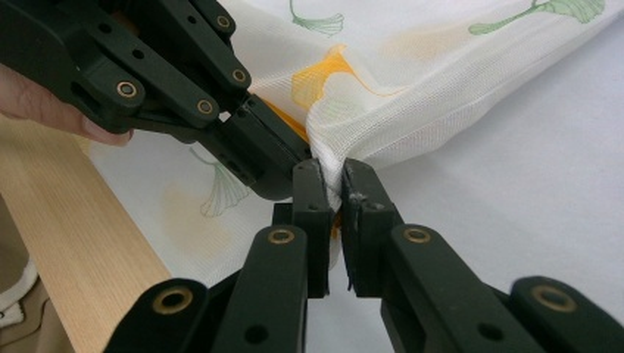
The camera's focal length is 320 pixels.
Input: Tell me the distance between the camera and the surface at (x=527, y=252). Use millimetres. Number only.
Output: 136
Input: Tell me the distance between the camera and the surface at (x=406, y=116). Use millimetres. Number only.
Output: 122
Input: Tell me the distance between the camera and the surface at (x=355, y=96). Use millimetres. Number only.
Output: 129
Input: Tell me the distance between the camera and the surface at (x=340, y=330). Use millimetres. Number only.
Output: 139
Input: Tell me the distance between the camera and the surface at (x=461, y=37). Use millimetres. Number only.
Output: 177
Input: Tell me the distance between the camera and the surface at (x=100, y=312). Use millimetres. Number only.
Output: 170
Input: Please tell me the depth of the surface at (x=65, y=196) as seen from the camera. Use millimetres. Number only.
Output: 206
